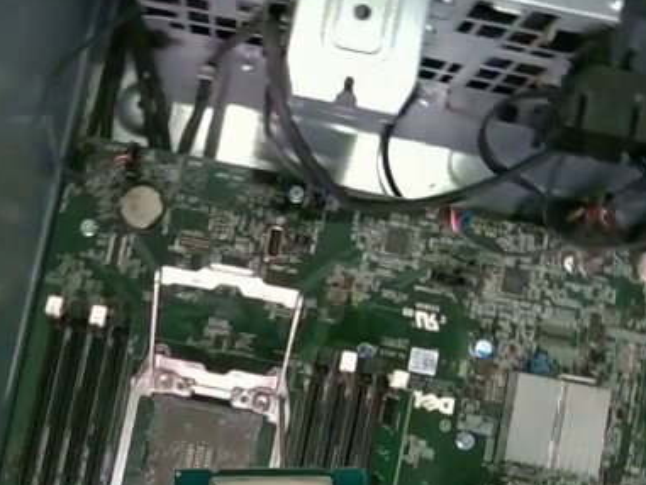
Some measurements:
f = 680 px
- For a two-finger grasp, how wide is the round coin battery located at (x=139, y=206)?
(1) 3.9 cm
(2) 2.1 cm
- (2)
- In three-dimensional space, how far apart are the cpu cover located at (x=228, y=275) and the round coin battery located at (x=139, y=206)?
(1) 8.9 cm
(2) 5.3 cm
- (2)
